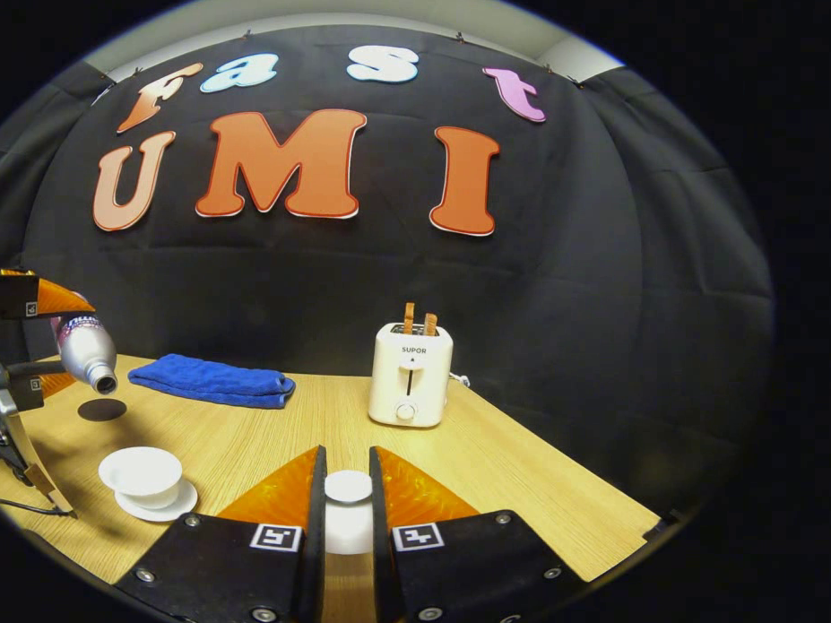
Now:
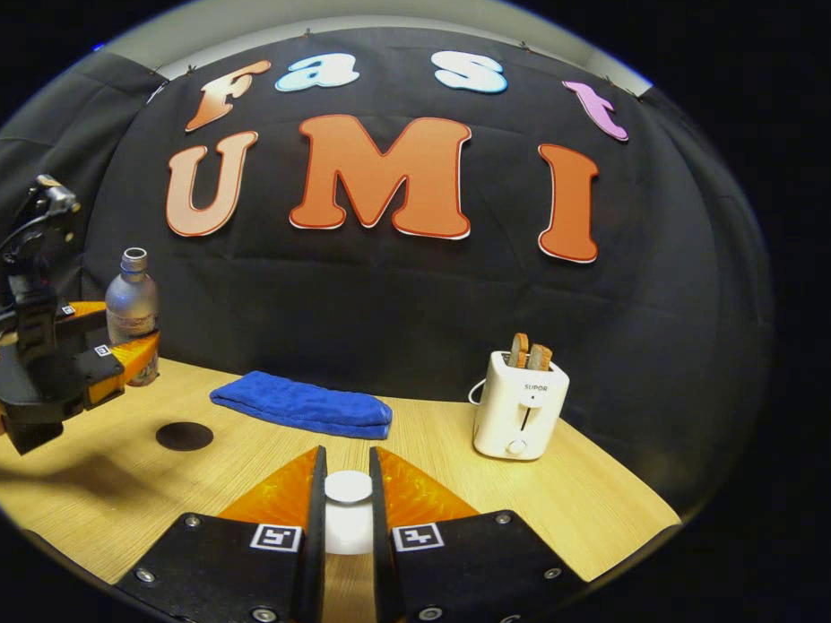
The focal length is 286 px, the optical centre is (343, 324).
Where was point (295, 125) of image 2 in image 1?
[208, 123]
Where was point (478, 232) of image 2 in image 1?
[367, 211]
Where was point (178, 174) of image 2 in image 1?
[106, 173]
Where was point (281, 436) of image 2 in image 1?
[186, 407]
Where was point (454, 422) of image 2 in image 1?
[356, 394]
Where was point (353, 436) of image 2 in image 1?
[252, 406]
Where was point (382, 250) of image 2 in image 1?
[277, 233]
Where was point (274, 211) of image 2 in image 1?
[186, 203]
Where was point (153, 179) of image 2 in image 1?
[85, 179]
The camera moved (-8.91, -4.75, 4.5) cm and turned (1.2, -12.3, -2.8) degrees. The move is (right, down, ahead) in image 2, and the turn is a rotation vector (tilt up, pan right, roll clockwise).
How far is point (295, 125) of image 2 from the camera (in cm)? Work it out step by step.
Same point in image 1: (208, 123)
Lens distortion: too large to triangulate
Estimated depth ≈ 54.6 cm
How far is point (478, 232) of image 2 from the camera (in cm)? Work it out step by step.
Same point in image 1: (367, 211)
Lens distortion: too large to triangulate
Estimated depth ≈ 52.3 cm
